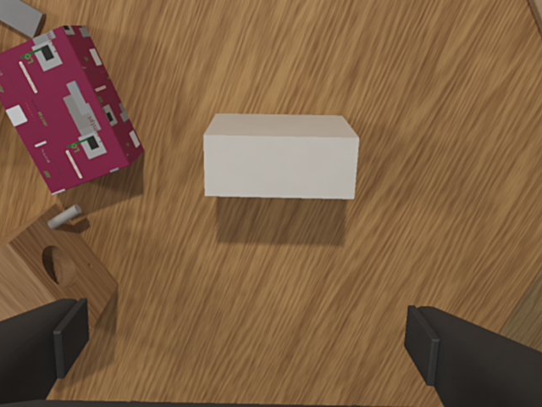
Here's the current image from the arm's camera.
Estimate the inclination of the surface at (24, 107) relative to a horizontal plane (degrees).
0°.

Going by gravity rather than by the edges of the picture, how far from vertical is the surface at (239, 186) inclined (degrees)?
90°.

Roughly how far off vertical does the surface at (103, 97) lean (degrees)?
0°.

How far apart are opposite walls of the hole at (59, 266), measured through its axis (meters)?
0.041 m.

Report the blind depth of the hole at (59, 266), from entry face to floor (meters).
0.024 m.

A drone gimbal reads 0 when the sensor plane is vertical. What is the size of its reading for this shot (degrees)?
70°.

